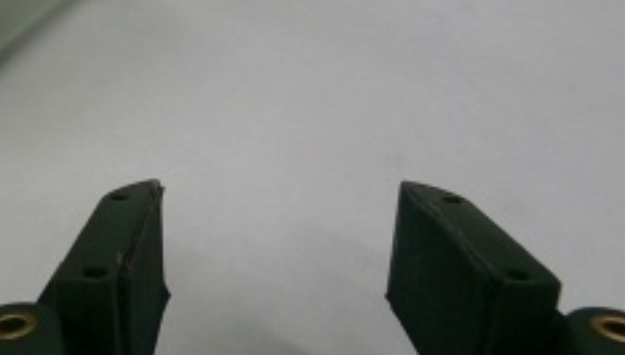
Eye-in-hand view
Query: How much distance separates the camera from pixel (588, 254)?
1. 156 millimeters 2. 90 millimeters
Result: 1
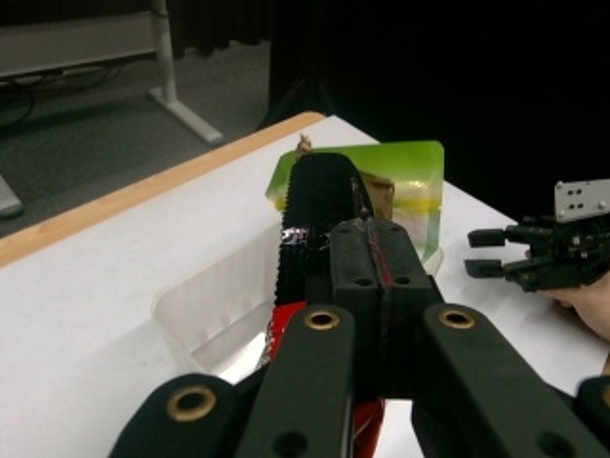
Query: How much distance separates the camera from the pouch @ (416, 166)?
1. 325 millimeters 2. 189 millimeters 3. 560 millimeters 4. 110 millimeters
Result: 1
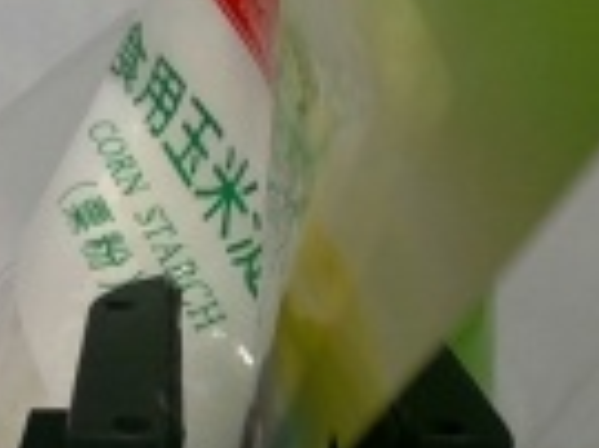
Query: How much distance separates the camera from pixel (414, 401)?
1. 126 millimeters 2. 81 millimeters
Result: 2
